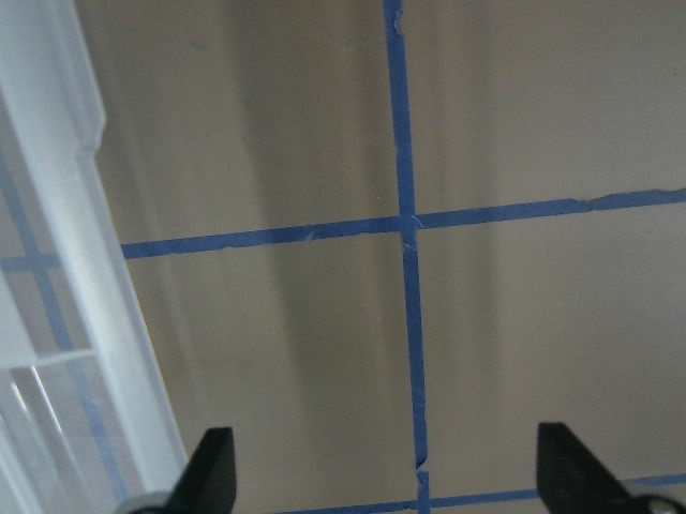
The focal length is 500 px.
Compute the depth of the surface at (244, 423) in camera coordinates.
Around 366 millimetres
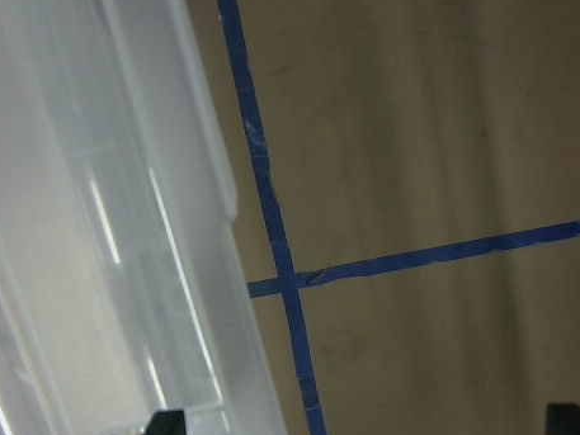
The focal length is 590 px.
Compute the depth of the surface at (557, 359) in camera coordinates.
Around 357 millimetres
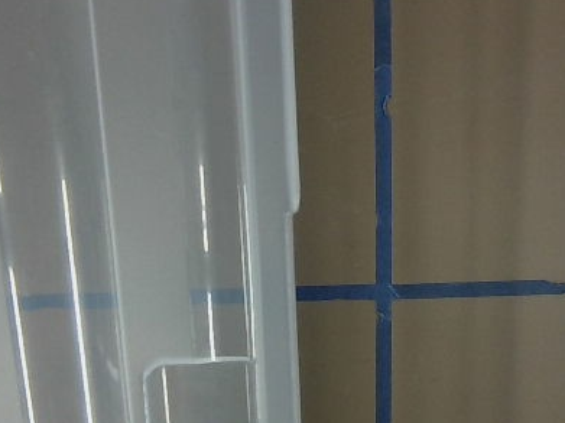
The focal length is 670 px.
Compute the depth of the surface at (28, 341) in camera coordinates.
Around 422 millimetres
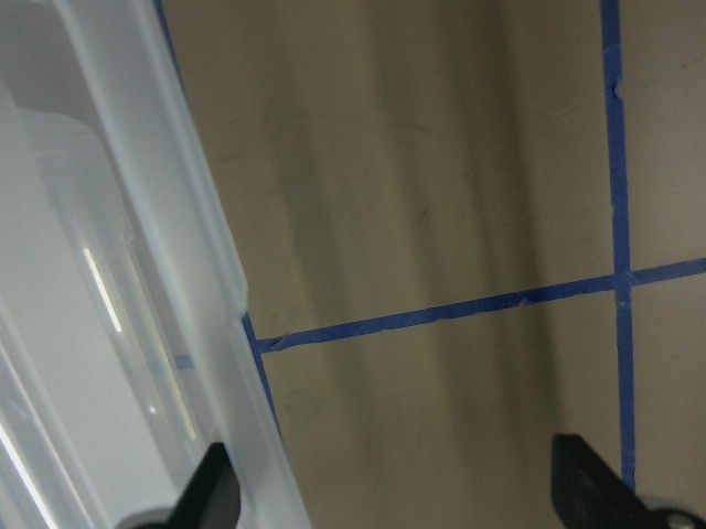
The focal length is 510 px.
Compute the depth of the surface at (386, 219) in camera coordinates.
Around 303 millimetres
